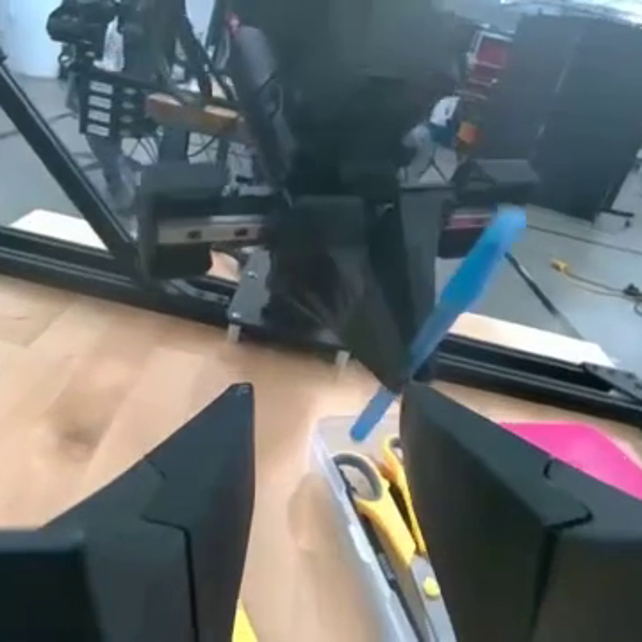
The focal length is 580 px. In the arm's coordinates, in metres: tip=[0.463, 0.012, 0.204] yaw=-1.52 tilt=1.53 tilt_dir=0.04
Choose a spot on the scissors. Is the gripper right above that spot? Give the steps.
Scissors: pixel (416, 582)
Spot straight below the gripper: below the picture
Offset right in the picture ≈ 0.109 m
Offset up in the picture ≈ 0.150 m
Picture right, in the arm's axes = (cos(yaw), sin(yaw)) = (cos(-1.52), sin(-1.52)) = (0.051, -0.999)
Picture up, in the arm's axes = (-sin(yaw), cos(yaw)) = (0.999, 0.051)
Move = offset right * picture right + offset up * picture up = 0.109 * (0.051, -0.999) + 0.150 * (0.999, 0.051) = (0.155, -0.101) m
Target = tip + move = (0.463, 0.012) + (0.155, -0.101) = (0.618, -0.089) m
Length of the move = sqrt(0.155^2 + (-0.101)^2) = 0.185 m
Lined up (within 0.02 m)? 0.185 >= 0.02, so no
